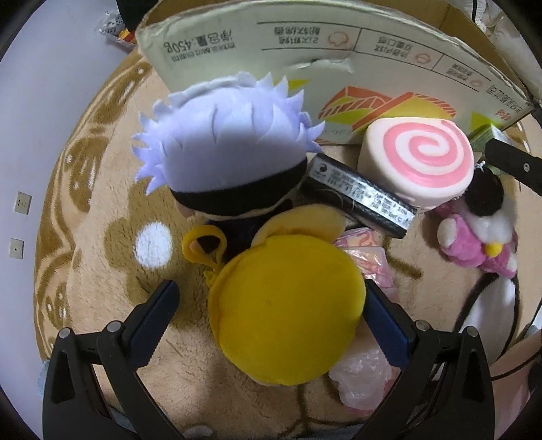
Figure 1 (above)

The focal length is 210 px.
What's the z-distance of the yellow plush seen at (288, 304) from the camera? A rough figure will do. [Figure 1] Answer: 0.09 m
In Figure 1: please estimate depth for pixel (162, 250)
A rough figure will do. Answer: 0.14 m
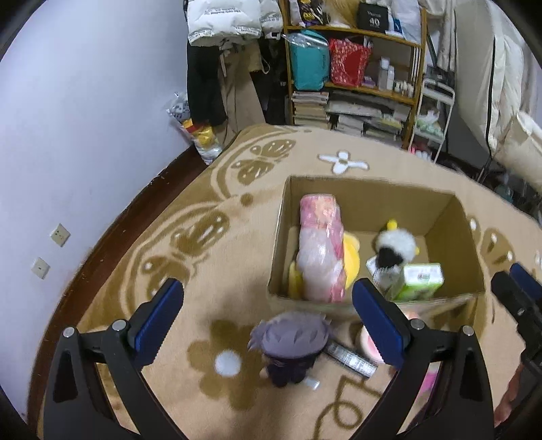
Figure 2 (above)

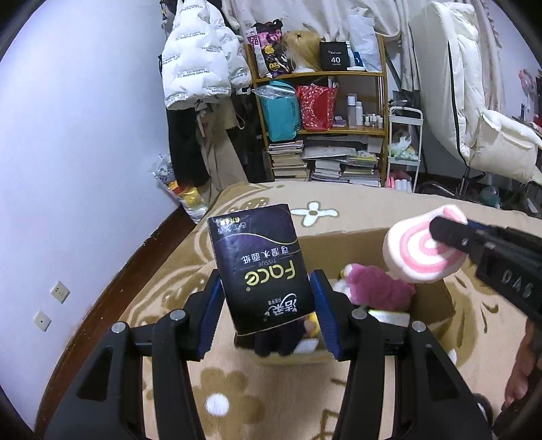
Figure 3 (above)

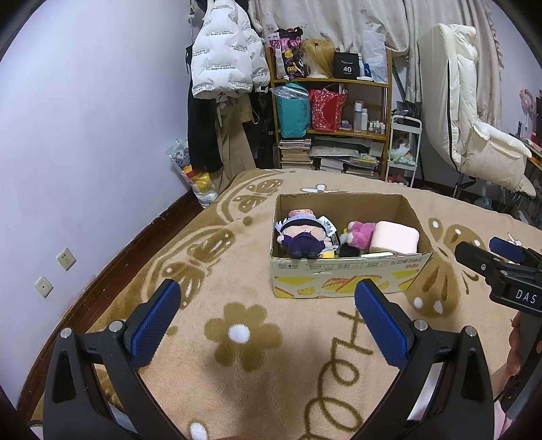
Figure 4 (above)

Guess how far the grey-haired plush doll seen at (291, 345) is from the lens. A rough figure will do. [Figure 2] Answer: 0.16 m
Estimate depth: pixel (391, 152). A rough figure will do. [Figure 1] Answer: 0.09 m
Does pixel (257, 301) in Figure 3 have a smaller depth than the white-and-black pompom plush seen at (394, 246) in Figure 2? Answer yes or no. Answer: yes
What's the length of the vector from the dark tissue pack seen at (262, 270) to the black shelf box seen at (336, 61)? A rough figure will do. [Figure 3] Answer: 1.10 m
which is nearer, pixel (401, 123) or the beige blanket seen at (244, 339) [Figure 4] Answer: the beige blanket seen at (244, 339)
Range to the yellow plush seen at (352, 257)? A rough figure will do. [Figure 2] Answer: 0.24 m
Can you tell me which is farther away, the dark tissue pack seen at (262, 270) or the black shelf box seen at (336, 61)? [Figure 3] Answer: the black shelf box
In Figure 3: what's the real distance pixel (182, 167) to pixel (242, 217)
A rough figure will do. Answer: 1.06 m
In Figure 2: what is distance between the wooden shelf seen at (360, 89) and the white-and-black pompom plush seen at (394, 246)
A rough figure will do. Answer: 0.96 m
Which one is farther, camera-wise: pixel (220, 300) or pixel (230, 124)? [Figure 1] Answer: pixel (220, 300)
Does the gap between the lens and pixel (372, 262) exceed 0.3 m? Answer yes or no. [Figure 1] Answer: no
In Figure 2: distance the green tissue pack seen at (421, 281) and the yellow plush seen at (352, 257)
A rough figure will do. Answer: 0.09 m
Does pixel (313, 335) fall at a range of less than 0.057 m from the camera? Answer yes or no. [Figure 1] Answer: no
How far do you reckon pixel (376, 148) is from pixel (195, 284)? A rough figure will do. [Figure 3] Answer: 1.14 m
